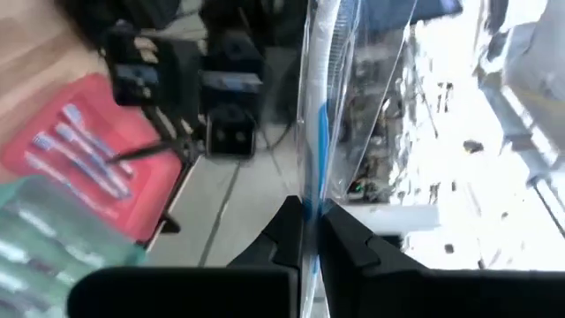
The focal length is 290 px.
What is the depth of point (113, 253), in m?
0.510
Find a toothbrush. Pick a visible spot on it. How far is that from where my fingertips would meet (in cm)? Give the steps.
Where the fingertips would meet: at (310, 208), depth ≈ 10.9 cm
Toothbrush: at (65, 132), depth ≈ 45.2 cm
Ahead = object depth - fingertip depth = 45.2 - 10.9 = 34.3 cm
Right of the fingertips ≈ -35.7 cm
Down from the fingertips ≈ -6.3 cm
Total distance = sqrt(ahead^2 + right^2 + down^2) = sqrt(34.3^2 + (-35.7)^2 + (-6.3)^2) = 49.9 cm
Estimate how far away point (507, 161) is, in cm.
279.4
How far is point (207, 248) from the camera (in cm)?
236.6
